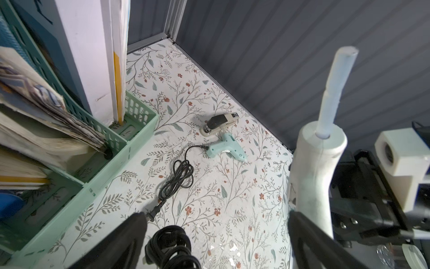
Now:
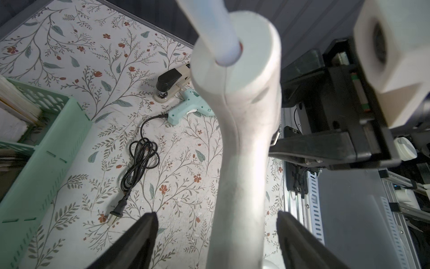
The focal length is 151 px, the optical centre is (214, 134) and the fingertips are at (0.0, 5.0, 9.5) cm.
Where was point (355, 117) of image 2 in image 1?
[379, 196]
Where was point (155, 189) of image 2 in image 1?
[182, 208]
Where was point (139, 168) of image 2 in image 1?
[176, 184]
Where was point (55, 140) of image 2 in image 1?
[137, 141]
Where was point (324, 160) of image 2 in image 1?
[359, 221]
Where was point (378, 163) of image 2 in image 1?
[399, 232]
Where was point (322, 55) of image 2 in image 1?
[352, 154]
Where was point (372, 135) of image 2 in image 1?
[391, 212]
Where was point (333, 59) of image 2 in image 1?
[359, 159]
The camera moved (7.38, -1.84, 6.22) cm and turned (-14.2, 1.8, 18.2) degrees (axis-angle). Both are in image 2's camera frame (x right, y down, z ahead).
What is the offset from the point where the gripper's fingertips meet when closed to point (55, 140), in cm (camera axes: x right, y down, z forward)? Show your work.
In image 1: (137, 141)
Lens distortion: small
Without the rotation = (137, 141) rotated by (14.2, -1.8, -18.2) degrees = (131, 129)
Parallax in x = 131 - 55 = 76 px
Pixels from centre = 131 - 214 = -83 px
Depth = (focal length × move right - pixels from centre × move ahead) / parallax = (151 × 7.38 - (-83) × 6.22) / 76 = (1114.38 - (-516.26)) / 76 = 1630.64 / 76 = 21.5 cm
Right of the camera = (x - centre x) × depth / focal length = (55 - 214) × 21.5 / 151 = -22.6 cm
Down from the camera = (y - centre y) × depth / focal length = (140 - 134) × 21.5 / 151 = 0.9 cm
Offset = (right, down, depth) - fingertips = (-22.6, 0.9, 21.5) - (0.0, 5.0, 9.5) = (-22.6, -4.1, 12.0) cm
Is that point where the fingertips would close? no
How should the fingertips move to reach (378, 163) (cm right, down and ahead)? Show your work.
In image 1: (399, 232)
Lens distortion: small, but non-square pixels can throw off triangulation
Estimated depth ≈ 11.0 cm
Right of the camera = (x - centre x) × depth / focal length = (378 - 214) × 11.0 / 151 = 11.9 cm
Down from the camera = (y - centre y) × depth / focal length = (163 - 134) × 11.0 / 151 = 2.1 cm
Offset = (right, down, depth) - fingertips = (11.9, 2.1, 11.0) - (0.0, 5.0, 9.5) = (11.9, -2.9, 1.5) cm
Is that point where the fingertips would close? no
